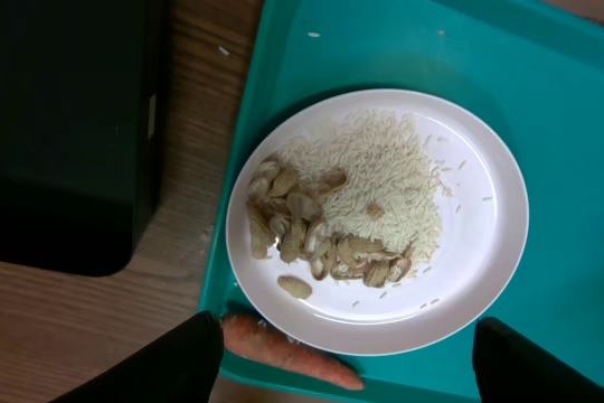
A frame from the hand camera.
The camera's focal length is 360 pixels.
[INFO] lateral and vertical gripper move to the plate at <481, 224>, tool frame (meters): 0.089 right / 0.047 down
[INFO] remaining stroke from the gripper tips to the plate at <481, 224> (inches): 5.5
